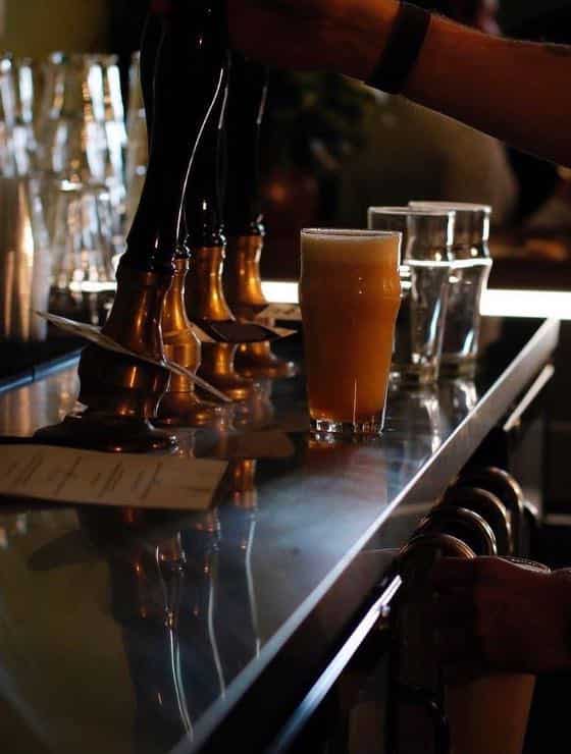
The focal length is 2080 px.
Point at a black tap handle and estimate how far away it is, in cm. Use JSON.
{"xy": [245, 146], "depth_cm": 177.5}
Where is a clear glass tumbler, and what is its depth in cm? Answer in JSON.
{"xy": [349, 326], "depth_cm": 160.5}
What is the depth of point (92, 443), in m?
1.512
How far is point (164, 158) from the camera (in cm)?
152.8
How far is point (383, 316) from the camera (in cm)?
160.8
